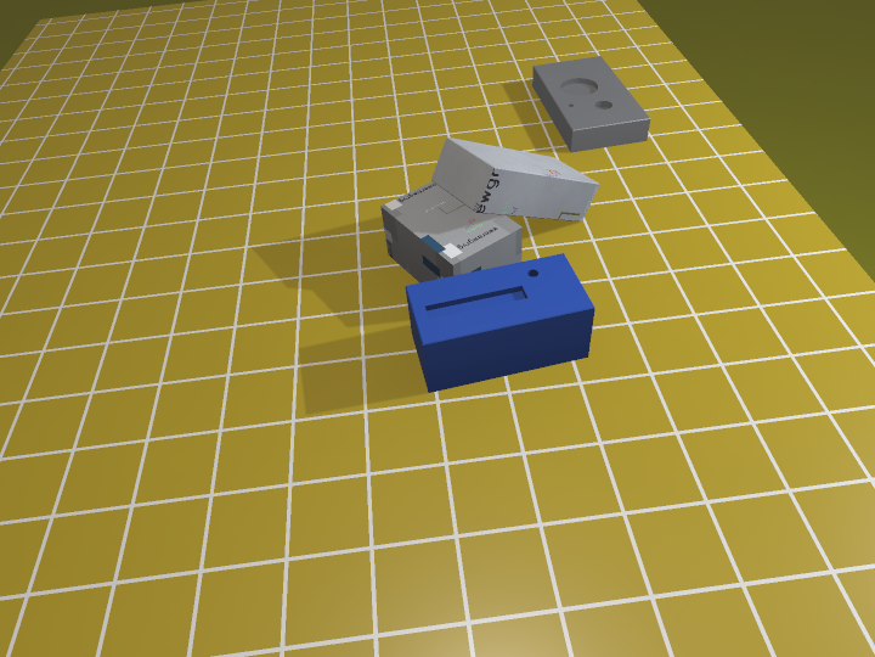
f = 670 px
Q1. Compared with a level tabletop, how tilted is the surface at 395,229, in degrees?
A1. 90

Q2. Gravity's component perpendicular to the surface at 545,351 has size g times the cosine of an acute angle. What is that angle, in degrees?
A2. 90

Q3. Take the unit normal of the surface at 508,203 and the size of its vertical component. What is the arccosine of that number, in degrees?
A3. 90

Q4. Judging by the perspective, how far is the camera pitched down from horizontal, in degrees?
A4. 46

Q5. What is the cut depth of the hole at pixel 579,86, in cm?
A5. 0.4

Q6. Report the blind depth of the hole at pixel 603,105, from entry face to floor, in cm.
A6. 0.5

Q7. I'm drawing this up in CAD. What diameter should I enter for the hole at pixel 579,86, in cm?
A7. 2.8

